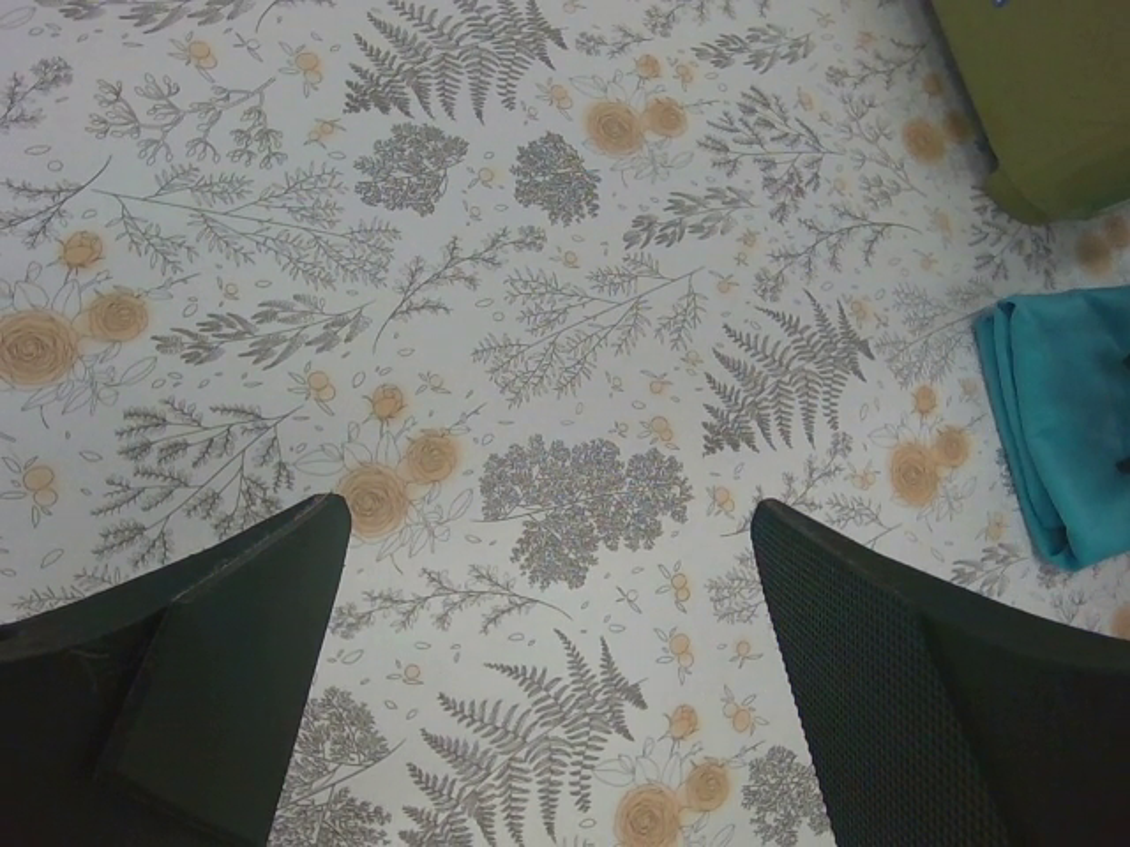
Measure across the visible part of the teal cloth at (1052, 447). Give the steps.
Actual span ≈ 19.7 cm
Endpoints: (1052, 295), (1052, 562)
Span in pixels = 562 − 295 = 267 px
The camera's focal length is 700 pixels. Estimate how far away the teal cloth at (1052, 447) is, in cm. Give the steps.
Depth = focal length × actual span ÷ span in pixels = 700 × 19.7 ÷ 267 = 51.6 cm
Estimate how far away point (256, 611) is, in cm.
10.7
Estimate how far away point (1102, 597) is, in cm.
51.1
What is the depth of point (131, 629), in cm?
7.7
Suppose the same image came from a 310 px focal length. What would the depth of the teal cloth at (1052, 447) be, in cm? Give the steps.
Depth = focal length × actual span ÷ span in pixels = 310 × 19.7 ÷ 267 = 22.9 cm
